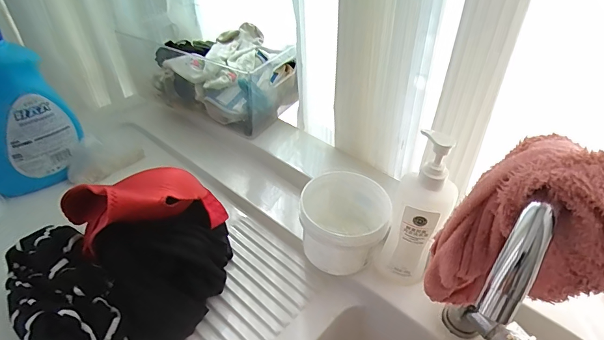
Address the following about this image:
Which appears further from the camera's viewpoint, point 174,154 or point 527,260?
point 174,154

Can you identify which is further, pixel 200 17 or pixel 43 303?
pixel 200 17

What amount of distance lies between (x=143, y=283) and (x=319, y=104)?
1.473 feet

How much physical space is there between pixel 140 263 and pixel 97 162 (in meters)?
0.285

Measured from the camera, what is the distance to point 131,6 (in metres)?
0.811

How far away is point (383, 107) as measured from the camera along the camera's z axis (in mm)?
548

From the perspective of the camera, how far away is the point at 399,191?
0.448m

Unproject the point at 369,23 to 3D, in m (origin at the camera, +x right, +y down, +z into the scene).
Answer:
(0.089, -0.193, 0.498)

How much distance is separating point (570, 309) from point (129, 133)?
70.2 centimetres

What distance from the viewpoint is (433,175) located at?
415 mm

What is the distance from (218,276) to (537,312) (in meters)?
0.397

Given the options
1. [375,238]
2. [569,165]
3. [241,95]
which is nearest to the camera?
[569,165]

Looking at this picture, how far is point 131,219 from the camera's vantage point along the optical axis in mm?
409

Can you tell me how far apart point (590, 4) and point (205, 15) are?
2.532ft

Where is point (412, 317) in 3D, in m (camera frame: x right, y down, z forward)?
(0.143, 0.191, 0.488)

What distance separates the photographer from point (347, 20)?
50.6cm

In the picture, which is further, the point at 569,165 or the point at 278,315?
the point at 278,315

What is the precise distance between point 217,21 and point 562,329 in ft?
2.991

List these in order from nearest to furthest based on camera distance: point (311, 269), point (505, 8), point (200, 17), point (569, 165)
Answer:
point (569, 165)
point (505, 8)
point (311, 269)
point (200, 17)

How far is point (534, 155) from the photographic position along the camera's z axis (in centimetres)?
24.1

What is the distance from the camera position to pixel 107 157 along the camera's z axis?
64.3 centimetres

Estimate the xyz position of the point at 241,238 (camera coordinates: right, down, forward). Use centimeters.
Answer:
(-9.3, 10.6, 58.5)

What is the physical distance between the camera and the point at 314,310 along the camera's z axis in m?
0.505
